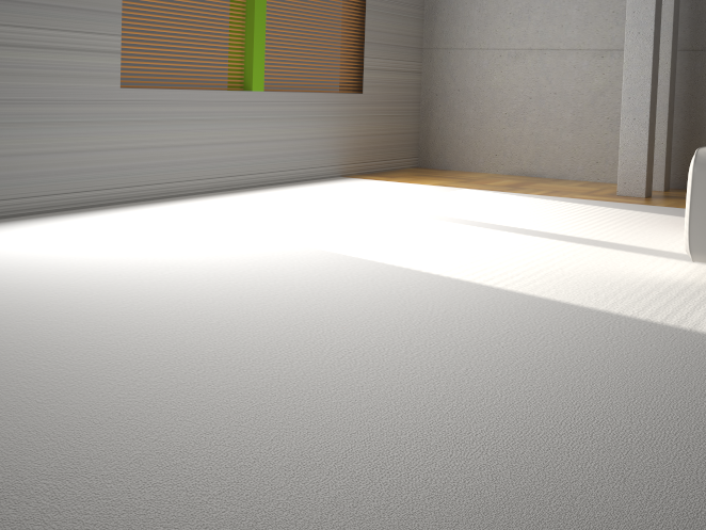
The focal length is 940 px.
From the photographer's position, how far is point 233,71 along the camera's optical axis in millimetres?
6207

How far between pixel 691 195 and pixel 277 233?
1.89 metres

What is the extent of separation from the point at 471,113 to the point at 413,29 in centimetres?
91

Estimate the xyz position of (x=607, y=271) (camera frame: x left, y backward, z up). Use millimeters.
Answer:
(-1033, -3913, -20)

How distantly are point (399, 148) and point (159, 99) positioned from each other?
3.18 meters

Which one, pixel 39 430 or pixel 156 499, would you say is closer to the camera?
pixel 156 499

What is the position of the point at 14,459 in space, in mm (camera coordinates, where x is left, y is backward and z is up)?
(632, -1797, -359)

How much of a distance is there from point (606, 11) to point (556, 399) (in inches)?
238

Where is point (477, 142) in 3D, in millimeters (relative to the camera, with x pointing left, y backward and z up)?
(-1101, -8327, 1085)

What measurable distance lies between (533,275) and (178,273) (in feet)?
4.52

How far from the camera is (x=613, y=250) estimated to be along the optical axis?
445 cm

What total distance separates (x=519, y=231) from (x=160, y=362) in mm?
2847

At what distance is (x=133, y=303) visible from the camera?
3.03 metres

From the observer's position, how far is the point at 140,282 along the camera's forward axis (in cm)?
335

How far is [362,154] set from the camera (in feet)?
25.3

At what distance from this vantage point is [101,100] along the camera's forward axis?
16.8 ft

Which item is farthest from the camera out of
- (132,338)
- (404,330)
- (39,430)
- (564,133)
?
(564,133)

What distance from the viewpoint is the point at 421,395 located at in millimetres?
2270

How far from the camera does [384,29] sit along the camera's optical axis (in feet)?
25.5

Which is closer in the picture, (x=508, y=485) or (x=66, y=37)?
(x=508, y=485)

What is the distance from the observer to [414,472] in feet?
5.99

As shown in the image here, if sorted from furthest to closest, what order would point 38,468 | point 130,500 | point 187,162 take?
1. point 187,162
2. point 38,468
3. point 130,500

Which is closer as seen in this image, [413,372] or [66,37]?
[413,372]
